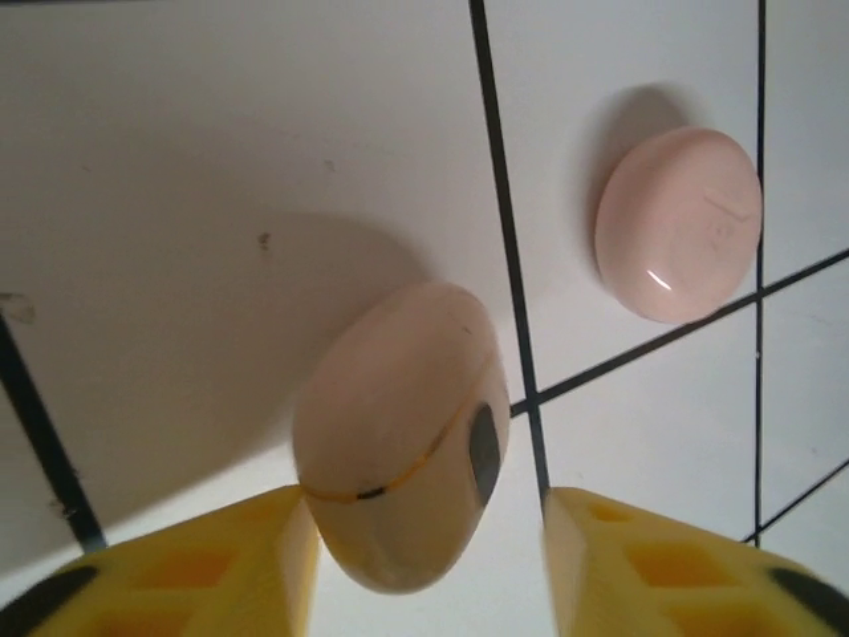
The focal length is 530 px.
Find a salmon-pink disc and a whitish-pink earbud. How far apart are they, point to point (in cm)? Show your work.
Salmon-pink disc: pixel (677, 223), depth ≈ 12.1 cm
Whitish-pink earbud: pixel (399, 439), depth ≈ 7.6 cm
Gap across the image ≈ 7.4 cm
Depth gap = 12.1 - 7.6 = 4.5 cm
Total distance = √(gap across the image² + depth gap²) = √(7.4² + 4.5²) = 8.7 cm
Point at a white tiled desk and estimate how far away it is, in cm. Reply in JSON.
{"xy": [200, 159], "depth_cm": 9.0}
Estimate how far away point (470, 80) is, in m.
0.111
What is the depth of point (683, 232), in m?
0.123
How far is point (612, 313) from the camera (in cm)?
14.5
